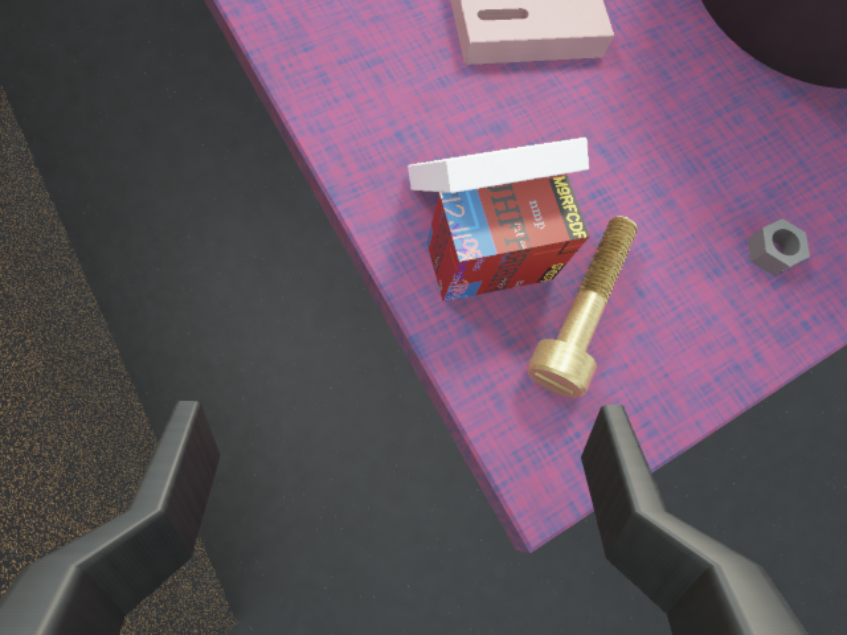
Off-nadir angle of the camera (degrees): 19
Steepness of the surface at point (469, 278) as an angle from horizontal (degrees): 90
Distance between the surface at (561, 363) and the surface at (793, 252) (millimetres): 167
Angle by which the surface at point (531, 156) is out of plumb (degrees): 58
